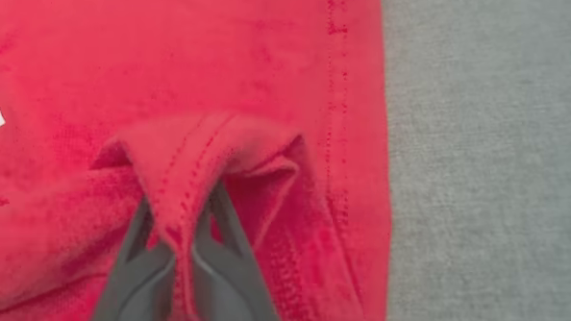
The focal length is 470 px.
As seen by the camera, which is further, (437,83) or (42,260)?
(437,83)

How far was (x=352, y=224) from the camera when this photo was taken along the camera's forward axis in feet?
0.46

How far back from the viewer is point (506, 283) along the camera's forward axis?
0.14 m

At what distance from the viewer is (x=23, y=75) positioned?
18.7 centimetres

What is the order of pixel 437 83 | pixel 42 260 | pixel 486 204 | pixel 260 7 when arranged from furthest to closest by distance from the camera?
pixel 260 7 → pixel 437 83 → pixel 486 204 → pixel 42 260

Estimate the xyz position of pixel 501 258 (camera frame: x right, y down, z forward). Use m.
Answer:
(0.054, 0.025, 0.137)

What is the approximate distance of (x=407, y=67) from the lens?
0.17 metres

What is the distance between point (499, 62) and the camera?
0.553 ft

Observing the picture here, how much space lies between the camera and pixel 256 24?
183mm

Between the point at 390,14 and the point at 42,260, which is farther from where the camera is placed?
the point at 390,14

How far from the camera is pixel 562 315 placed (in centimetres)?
13.0

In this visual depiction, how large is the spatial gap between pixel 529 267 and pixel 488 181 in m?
0.03

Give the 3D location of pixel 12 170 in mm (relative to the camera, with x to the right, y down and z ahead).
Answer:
(-98, 4, 155)

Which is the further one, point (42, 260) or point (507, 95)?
point (507, 95)

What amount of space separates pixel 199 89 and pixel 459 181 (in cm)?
8.8

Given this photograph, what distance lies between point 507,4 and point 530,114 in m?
0.05

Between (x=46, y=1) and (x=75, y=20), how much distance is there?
0.03 m

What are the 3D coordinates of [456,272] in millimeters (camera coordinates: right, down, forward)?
(43, 29, 136)

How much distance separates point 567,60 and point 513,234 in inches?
2.52

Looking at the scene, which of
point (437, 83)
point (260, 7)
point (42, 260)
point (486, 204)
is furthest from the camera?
point (260, 7)

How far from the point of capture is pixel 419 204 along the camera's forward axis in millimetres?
146

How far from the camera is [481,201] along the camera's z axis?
0.476 feet

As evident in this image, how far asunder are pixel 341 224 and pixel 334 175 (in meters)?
0.01
